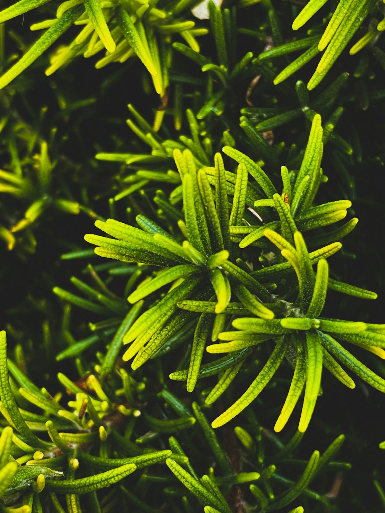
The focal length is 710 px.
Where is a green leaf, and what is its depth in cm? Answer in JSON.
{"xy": [312, 378], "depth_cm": 14.7}
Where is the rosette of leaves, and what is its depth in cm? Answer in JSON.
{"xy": [186, 260], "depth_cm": 15.8}
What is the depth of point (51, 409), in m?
0.197
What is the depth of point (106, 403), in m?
0.199
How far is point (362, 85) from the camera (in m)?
0.197
